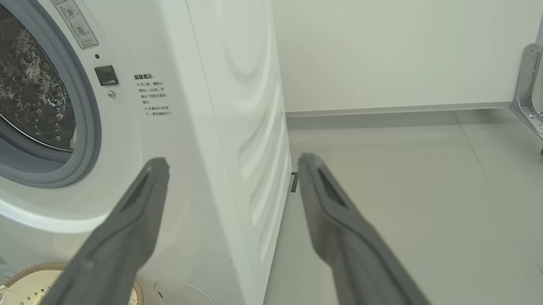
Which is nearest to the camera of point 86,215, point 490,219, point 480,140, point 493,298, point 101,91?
point 101,91

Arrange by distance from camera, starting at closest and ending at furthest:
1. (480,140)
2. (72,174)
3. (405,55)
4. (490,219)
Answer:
(72,174) → (490,219) → (405,55) → (480,140)

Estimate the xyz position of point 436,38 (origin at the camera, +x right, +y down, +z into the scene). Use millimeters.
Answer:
(399, -278, 804)

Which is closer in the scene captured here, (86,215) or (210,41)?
(210,41)

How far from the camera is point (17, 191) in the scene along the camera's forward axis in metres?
0.499

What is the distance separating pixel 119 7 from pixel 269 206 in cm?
46.1

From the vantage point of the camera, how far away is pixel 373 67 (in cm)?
86.5

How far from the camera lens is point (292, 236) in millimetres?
730

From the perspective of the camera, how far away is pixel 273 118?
0.668 m

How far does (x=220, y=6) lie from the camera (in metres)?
0.376

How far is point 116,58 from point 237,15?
0.635 feet

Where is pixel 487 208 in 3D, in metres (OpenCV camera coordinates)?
(0.450, 0.116, 0.735)

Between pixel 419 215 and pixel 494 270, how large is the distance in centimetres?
15.9

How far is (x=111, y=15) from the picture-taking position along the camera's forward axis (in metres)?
0.272

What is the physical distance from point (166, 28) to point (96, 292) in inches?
10.28

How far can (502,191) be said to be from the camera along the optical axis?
2.508 feet

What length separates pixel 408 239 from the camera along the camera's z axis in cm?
69.6

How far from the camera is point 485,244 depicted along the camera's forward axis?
66.8 cm

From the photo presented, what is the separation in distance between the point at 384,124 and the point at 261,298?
659mm

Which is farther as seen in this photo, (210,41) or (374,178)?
(374,178)

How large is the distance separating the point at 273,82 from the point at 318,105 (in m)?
0.314

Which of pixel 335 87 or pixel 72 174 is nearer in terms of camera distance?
pixel 72 174

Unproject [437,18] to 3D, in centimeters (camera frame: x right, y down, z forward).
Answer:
(39.1, -31.6, 77.7)
